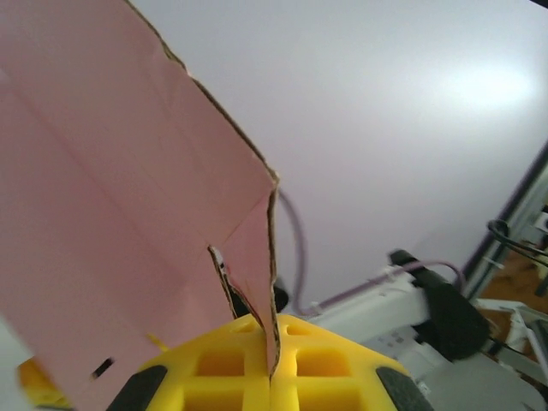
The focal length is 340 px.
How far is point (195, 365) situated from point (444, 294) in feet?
1.240

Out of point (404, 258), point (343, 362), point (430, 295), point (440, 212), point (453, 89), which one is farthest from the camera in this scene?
point (440, 212)

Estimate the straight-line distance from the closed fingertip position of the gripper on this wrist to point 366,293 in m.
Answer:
0.329

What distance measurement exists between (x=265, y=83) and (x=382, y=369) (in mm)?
549

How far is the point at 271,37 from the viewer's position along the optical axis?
53.4 cm

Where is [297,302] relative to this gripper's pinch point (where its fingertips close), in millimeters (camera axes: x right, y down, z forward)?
(55, 175, 633)

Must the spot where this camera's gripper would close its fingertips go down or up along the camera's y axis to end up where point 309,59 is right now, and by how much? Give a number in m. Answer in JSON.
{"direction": "up", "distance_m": 0.279}

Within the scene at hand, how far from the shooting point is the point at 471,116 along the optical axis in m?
0.678

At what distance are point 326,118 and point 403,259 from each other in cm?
29.5

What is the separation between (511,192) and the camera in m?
0.778

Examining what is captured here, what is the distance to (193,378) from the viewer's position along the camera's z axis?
0.060 meters

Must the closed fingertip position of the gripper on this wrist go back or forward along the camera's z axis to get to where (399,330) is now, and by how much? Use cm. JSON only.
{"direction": "forward", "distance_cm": 32.5}

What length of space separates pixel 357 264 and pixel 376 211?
0.127 m

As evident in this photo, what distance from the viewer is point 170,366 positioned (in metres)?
0.064

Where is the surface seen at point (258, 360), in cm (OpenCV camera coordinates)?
(-0.3, 3.1, 6.6)

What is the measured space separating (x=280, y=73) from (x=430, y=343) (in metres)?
0.453

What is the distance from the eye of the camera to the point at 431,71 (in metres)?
0.622

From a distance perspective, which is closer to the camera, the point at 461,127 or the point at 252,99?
the point at 252,99

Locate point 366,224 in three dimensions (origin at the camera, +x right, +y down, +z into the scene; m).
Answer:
(0.203, 0.041, 0.710)

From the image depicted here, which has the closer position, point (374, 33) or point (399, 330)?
point (399, 330)

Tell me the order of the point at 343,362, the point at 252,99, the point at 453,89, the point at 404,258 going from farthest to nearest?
the point at 453,89, the point at 252,99, the point at 404,258, the point at 343,362

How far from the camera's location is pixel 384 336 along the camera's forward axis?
1.393 ft

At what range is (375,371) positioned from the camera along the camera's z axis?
0.203 ft

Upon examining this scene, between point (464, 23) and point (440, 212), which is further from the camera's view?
point (440, 212)

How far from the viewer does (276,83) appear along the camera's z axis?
0.562 metres

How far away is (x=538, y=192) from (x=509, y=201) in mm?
59

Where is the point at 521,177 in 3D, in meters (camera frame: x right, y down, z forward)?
(0.581, -0.065, 0.770)
